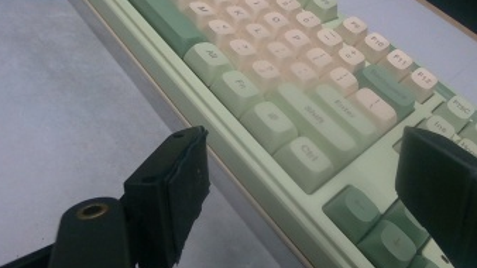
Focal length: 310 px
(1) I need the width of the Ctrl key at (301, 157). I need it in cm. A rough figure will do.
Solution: 2
